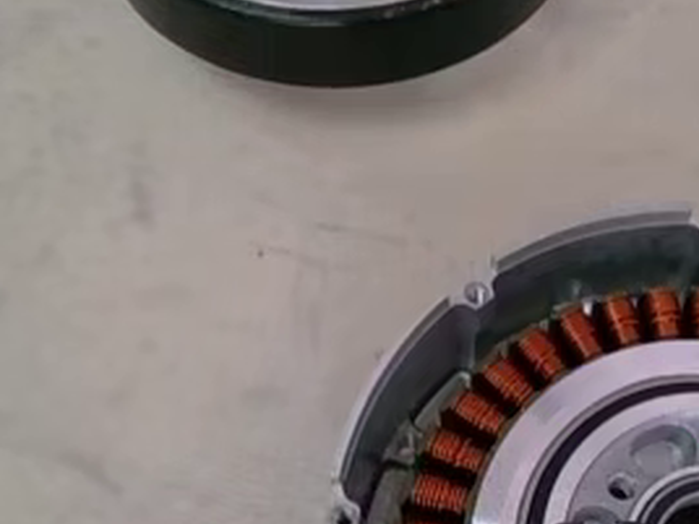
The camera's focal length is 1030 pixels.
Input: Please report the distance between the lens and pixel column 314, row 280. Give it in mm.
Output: 164 millimeters
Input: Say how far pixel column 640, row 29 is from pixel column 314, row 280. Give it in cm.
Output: 7.7 centimeters
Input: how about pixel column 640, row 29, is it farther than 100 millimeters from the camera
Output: yes
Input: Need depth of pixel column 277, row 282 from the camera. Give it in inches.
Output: 6.5 inches
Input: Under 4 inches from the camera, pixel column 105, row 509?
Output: no
